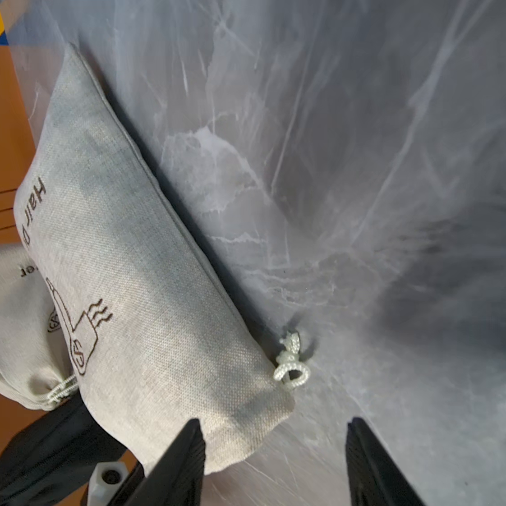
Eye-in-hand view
Query: What is the forward (approach-axis) distance from the jaw tips to the cream bag at pixel (168, 357)?
Result: 2.0in.
Query: What's the sideways correction so the jaws line up with the cream bag at pixel (168, 357)?
Result: Left: 2.1in.
Query: so is the drawn-up beige bag at pixel (0, 299) left of the tool tip or what
Result: Yes.
